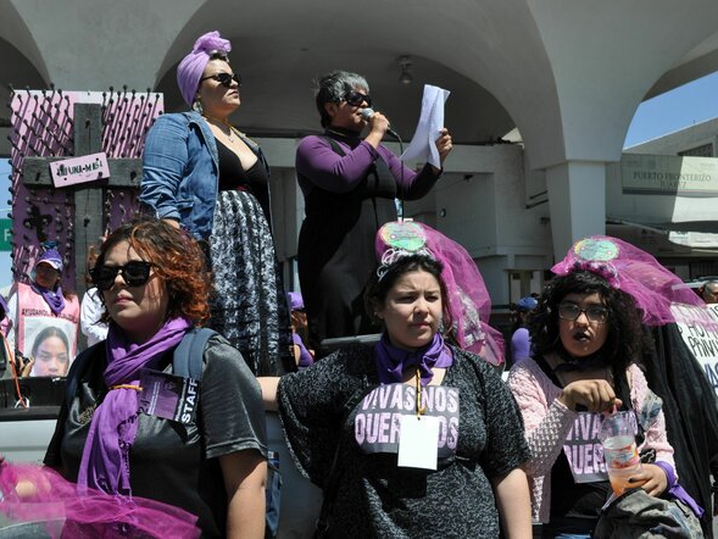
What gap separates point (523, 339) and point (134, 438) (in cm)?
663

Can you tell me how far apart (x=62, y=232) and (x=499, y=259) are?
13.4 metres

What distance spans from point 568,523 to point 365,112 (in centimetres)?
183

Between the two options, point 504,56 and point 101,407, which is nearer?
point 101,407

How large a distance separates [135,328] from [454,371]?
0.97 metres

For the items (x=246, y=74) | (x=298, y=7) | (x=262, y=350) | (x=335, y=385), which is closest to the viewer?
(x=335, y=385)

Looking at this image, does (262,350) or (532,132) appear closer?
(262,350)

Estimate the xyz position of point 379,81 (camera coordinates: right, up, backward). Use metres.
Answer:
(0.53, 4.82, -20.28)

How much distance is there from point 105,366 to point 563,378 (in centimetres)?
168

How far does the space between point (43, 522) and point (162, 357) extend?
0.49 metres

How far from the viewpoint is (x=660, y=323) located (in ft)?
10.7

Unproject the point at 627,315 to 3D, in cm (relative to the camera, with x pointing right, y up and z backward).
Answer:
(102, -17, -301)

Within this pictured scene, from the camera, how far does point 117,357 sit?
211cm

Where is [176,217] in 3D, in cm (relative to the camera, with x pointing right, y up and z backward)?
(-65, 18, -283)

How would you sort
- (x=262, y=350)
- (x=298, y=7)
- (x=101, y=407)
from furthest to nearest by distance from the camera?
(x=298, y=7)
(x=262, y=350)
(x=101, y=407)

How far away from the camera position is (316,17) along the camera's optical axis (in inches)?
636

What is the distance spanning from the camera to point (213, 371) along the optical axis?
2065 millimetres

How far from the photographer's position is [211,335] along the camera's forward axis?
2.17m

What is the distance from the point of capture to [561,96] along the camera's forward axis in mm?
15413

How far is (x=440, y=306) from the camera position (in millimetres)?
2514

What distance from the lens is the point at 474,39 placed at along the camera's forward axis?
15.9m

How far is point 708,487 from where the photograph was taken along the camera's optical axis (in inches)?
123

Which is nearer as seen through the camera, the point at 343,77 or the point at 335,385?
the point at 335,385
